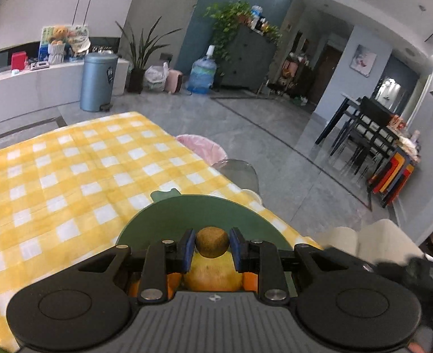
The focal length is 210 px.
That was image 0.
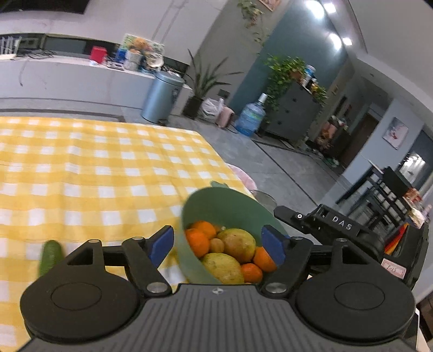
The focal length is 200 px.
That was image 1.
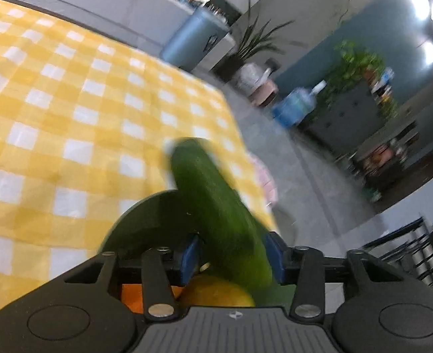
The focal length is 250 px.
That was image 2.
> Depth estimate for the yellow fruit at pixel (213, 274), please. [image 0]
~19.7 centimetres
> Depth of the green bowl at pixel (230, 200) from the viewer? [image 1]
~35.4 centimetres
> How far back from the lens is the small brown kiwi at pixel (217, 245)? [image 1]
~28.2 centimetres
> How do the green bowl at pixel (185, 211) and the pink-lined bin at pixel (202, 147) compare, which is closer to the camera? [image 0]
The green bowl
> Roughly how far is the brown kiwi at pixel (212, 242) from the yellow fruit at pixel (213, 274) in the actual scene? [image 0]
~8.7 centimetres
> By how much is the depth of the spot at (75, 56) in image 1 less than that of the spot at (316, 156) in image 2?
147.9 centimetres
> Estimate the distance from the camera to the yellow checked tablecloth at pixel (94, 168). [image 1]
~33.3 centimetres
